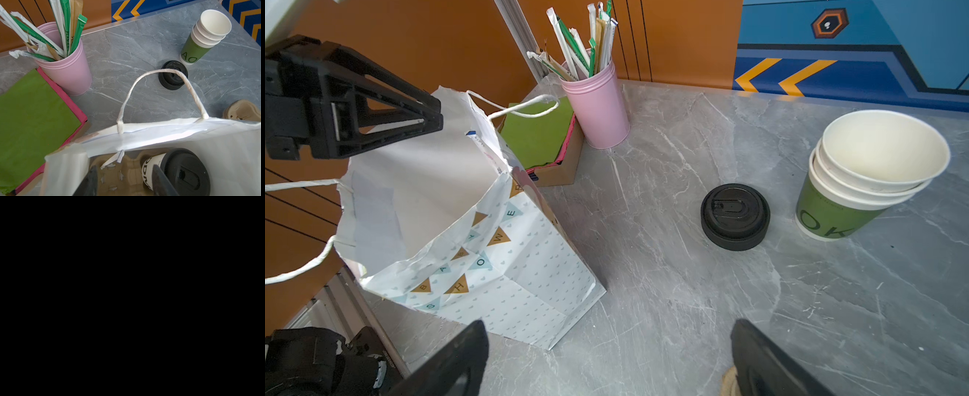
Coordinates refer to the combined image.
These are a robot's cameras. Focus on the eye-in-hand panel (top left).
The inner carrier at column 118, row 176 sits 27.3 cm from the gripper's fingertips.
